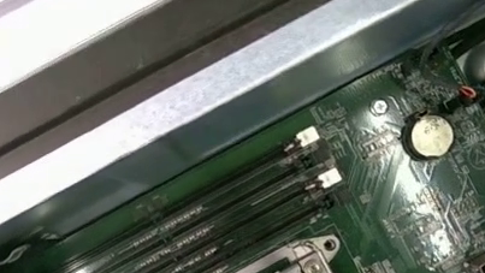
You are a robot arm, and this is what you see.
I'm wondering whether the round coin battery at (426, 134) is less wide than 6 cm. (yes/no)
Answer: yes
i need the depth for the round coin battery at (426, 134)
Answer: ~8.7 in
